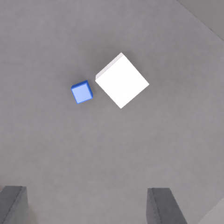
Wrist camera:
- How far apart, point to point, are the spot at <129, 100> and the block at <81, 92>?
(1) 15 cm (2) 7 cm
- (2)
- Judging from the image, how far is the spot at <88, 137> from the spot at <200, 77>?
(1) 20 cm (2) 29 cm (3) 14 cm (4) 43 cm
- (1)
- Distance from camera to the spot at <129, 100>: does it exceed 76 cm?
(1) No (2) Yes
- (1)
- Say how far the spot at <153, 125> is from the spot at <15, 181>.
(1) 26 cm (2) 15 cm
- (1)
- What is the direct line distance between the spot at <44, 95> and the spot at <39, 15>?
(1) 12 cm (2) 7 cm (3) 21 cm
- (1)
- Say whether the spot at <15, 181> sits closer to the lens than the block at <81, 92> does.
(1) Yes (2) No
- (2)
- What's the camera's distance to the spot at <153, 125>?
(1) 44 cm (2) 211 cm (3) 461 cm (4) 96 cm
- (1)
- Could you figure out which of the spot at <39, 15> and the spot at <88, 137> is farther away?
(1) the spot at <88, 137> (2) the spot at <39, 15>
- (1)
